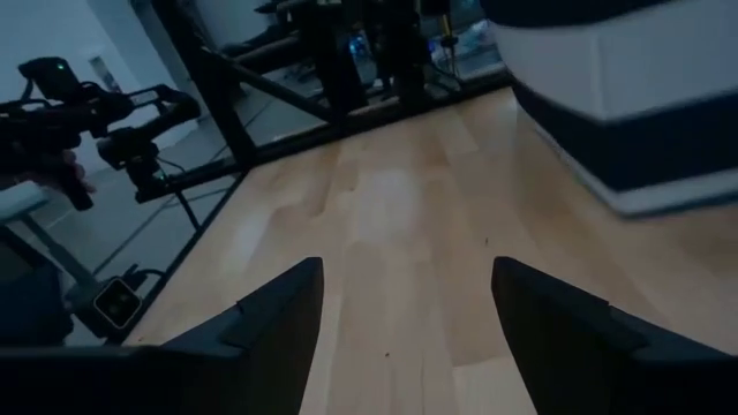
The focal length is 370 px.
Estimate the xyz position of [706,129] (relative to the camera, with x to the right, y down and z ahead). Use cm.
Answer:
(23.8, -5.7, 26.4)

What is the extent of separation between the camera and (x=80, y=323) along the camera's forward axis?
1.294 feet

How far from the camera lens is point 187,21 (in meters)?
0.66

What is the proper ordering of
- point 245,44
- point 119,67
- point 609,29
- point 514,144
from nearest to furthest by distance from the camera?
point 609,29
point 514,144
point 245,44
point 119,67

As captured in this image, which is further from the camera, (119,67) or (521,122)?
(119,67)

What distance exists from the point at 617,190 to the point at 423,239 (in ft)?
0.57

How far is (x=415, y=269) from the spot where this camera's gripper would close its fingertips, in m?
0.24

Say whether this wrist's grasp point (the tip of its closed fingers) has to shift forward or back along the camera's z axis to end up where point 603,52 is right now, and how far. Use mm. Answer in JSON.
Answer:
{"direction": "forward", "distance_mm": 141}

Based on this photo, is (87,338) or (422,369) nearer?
(422,369)

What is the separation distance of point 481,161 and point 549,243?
0.19 m

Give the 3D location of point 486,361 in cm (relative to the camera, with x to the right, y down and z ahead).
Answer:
(7.4, 10.0, 24.4)

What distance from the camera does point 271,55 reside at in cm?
104.8

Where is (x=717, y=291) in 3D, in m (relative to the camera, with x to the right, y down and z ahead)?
(0.219, 0.052, 0.235)

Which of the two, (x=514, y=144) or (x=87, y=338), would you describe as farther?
(x=514, y=144)

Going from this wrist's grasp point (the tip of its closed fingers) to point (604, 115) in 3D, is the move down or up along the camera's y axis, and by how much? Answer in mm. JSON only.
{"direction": "up", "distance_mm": 87}

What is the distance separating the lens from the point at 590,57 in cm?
25.8

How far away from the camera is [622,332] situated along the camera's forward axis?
6.3cm

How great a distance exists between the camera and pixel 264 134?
32.34 inches

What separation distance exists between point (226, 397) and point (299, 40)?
1.11 meters

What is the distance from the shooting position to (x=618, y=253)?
0.28 m

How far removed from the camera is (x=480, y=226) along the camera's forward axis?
0.37m

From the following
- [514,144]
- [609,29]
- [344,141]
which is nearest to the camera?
[609,29]

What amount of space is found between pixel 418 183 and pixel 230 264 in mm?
258

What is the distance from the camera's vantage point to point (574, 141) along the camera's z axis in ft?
1.16

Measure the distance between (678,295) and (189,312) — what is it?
1.414 feet

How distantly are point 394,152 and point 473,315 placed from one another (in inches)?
14.58

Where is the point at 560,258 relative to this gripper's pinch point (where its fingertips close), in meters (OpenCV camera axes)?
(0.141, 0.022, 0.190)
